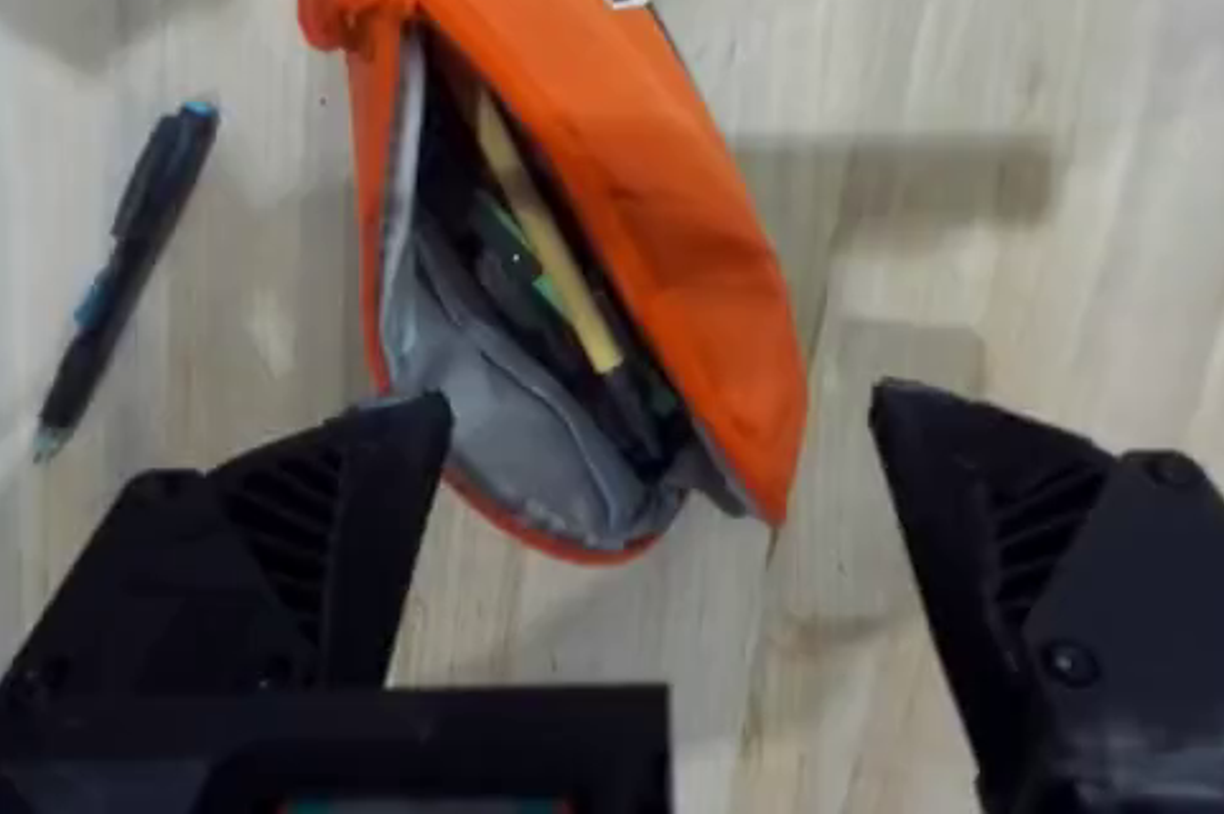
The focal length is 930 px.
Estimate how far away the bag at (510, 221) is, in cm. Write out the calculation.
Physical size: about 9.9 cm
Edge pixels: (360, 258), (733, 168)
Size in pixels = sqrt((733 - 360)^2 + (258 - 168)^2) = 384 px
Depth = focal length * physical size / size in pixels = 930 * 9.9 / 384 = 24.0 cm
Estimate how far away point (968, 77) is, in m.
0.304
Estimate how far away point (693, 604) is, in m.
0.351
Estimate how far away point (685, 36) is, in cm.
30.4
